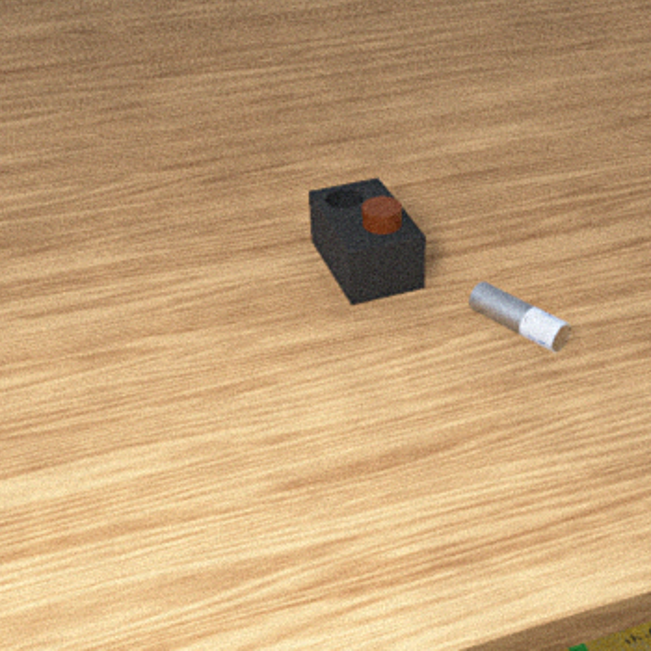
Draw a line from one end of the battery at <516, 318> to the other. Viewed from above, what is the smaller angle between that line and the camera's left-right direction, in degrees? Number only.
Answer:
47
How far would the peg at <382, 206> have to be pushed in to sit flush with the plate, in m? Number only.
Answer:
0.014
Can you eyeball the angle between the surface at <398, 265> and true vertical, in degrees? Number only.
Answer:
0
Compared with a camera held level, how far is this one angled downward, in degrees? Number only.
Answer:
36
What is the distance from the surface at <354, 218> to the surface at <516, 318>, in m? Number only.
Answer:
0.138
